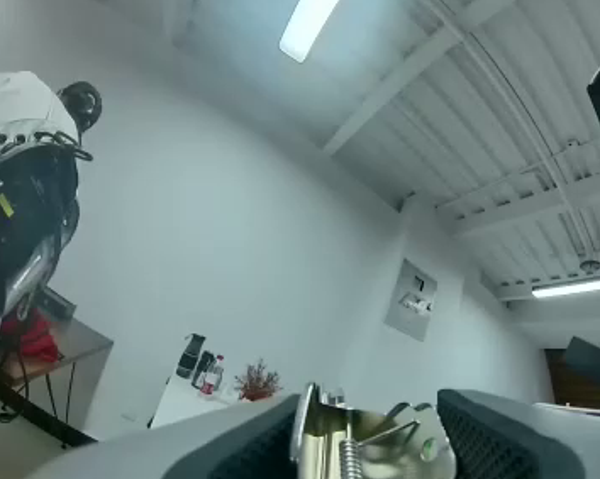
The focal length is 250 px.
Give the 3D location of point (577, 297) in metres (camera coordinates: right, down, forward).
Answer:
(4.411, 0.872, 2.535)

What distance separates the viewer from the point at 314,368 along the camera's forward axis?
1989 millimetres

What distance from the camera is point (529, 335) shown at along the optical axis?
344.8 cm

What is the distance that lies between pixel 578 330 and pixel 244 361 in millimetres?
5146

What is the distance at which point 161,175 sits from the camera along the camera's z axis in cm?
198.2

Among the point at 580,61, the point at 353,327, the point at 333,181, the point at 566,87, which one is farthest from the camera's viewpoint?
the point at 333,181

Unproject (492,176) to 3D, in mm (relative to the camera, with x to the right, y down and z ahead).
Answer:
(1844, -683, 2050)

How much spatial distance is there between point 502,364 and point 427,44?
4.422m

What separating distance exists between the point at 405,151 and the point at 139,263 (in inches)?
97.58

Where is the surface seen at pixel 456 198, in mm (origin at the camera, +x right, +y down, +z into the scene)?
(1734, -505, 2535)

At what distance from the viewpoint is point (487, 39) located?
3.996 feet

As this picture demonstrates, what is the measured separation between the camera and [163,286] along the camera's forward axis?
1786 mm

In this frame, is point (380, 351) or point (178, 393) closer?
point (178, 393)

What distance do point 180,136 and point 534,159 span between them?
120.73 inches

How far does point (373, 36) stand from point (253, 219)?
171.2 centimetres

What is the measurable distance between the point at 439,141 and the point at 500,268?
7.976 feet

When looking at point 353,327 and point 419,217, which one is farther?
point 419,217

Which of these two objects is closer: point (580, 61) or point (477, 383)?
point (580, 61)

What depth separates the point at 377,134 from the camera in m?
2.416

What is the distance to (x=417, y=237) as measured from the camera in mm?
2530

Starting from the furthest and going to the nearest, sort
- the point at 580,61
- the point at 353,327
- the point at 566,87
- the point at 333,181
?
1. the point at 333,181
2. the point at 353,327
3. the point at 566,87
4. the point at 580,61

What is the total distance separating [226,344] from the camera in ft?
5.982

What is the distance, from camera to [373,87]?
6.626 ft
